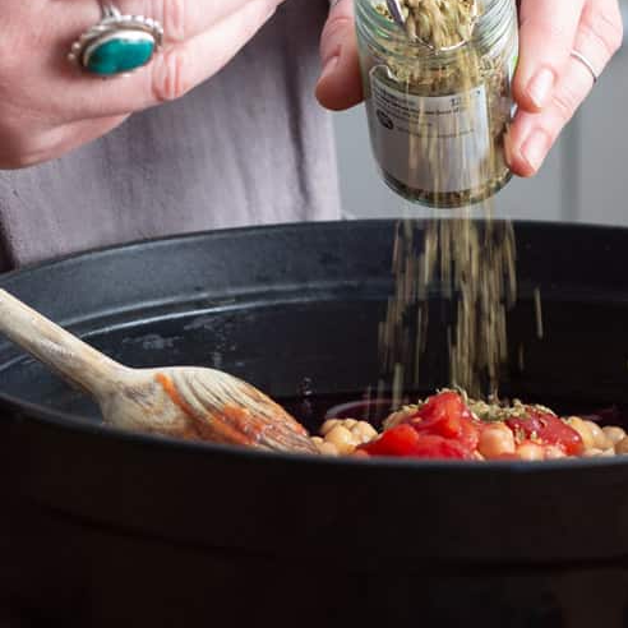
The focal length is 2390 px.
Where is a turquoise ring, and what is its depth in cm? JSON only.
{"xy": [116, 42], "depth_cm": 63.6}
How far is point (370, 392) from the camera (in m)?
0.795
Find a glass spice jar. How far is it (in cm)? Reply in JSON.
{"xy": [442, 86], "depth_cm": 71.1}
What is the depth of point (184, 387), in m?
0.694
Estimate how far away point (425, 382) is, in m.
0.801
